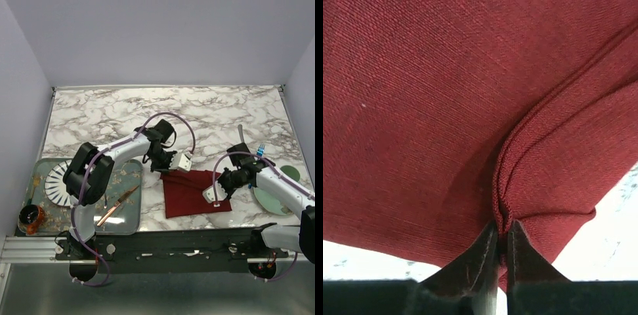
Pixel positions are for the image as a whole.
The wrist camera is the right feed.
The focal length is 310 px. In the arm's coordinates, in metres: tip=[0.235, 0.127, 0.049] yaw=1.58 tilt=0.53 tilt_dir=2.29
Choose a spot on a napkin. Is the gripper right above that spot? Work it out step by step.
Napkin: at (406, 132)
Going straight down, the gripper lands at: (492, 210)
Offset right in the picture ≈ -0.035 m
Offset up in the picture ≈ 0.045 m
Picture right, in the arm's axes = (cos(yaw), sin(yaw)) = (cos(1.58), sin(1.58)) = (-0.009, 1.000)
Picture up, in the arm's axes = (-sin(yaw), cos(yaw)) = (-1.000, -0.009)
Move = offset right · picture right + offset up · picture up = -0.035 · (-0.009, 1.000) + 0.045 · (-1.000, -0.009) = (-0.045, -0.035) m
New position = tip + move = (0.235, 0.127) + (-0.045, -0.035) = (0.190, 0.092) m
Distance to move = √((-0.045)² + (-0.035)²) = 0.057 m
Lined up (within 0.02 m)? 0.057 ≥ 0.02, so no
